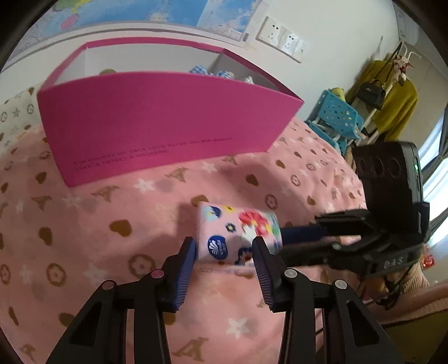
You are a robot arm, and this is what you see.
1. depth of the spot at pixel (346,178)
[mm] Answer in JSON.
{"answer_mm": 337}
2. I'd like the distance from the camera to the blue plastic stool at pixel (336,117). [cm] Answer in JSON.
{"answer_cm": 68.2}
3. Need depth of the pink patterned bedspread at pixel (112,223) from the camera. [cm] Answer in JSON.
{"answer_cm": 12.2}
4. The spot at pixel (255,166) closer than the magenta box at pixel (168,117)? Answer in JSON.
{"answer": false}
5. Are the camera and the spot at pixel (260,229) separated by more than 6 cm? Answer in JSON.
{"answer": true}
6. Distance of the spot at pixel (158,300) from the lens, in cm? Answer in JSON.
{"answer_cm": 6.2}
